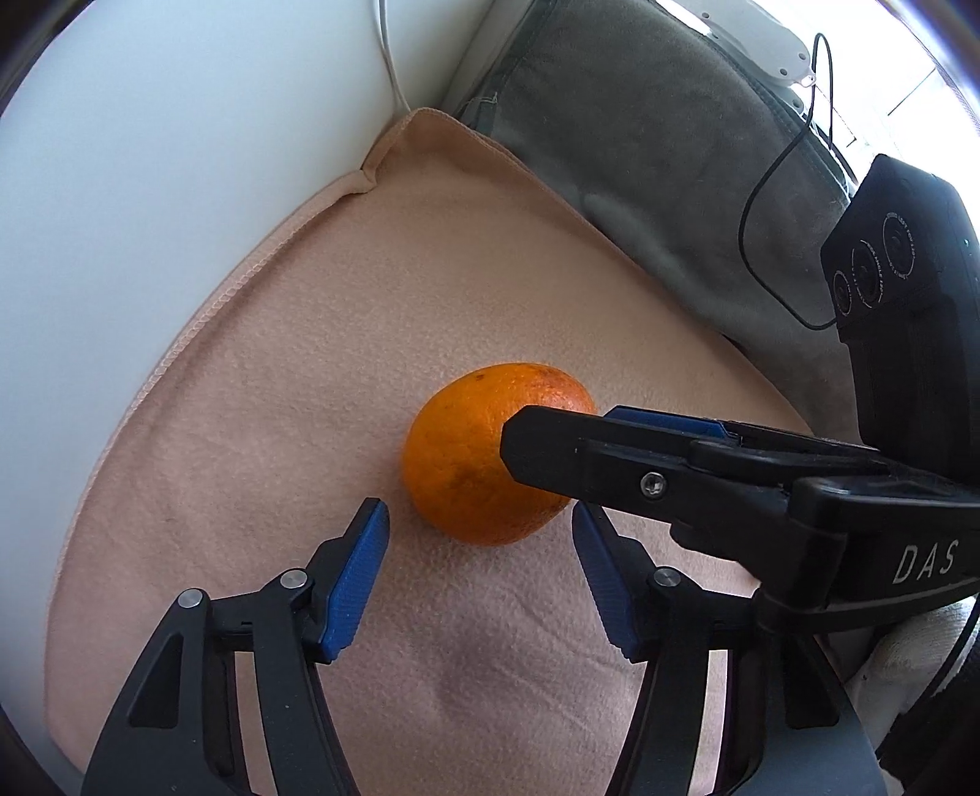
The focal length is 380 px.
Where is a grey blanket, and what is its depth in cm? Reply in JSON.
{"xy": [617, 103], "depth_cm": 18.4}
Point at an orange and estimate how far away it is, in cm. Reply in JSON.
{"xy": [457, 479], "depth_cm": 10.5}
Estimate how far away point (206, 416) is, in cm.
11.8
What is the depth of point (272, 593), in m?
0.066
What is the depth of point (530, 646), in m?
0.136
